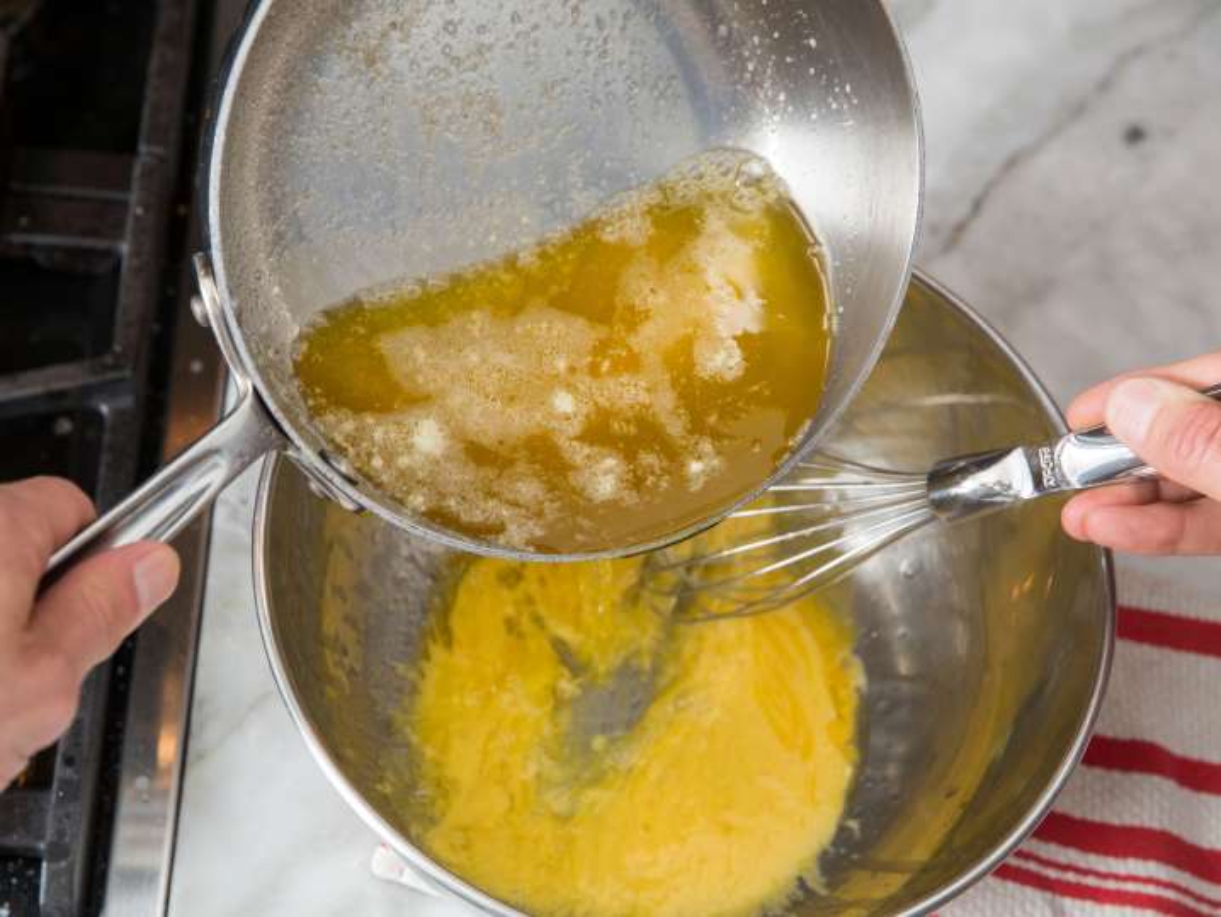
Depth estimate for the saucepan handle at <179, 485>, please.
approx. 51.8 centimeters

